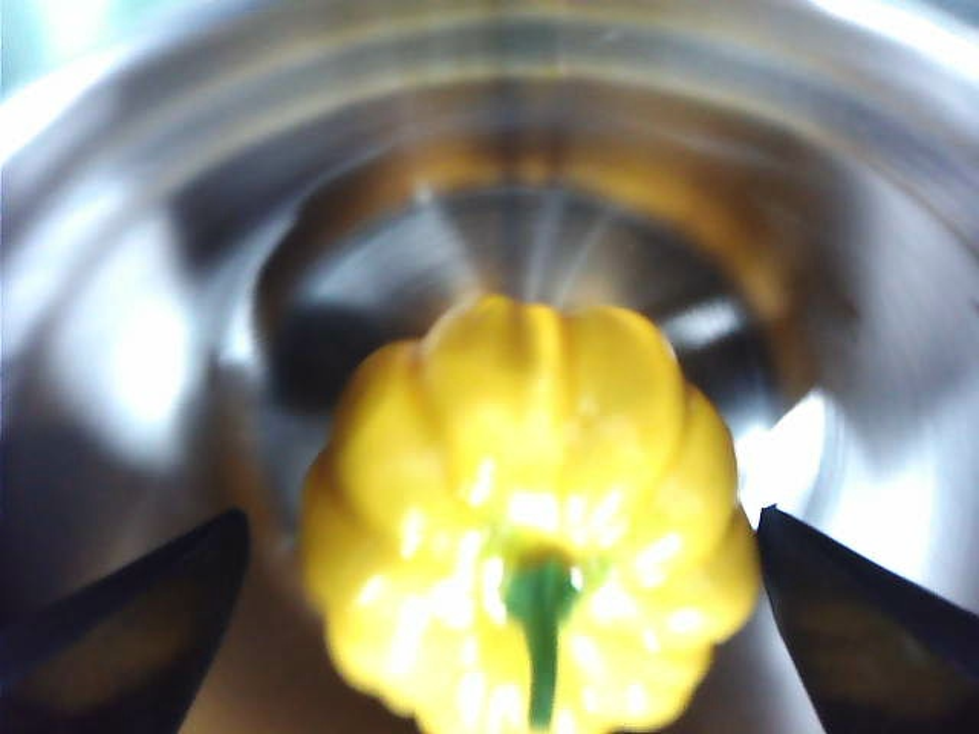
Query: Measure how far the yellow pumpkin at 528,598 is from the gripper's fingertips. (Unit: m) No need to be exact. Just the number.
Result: 0.03
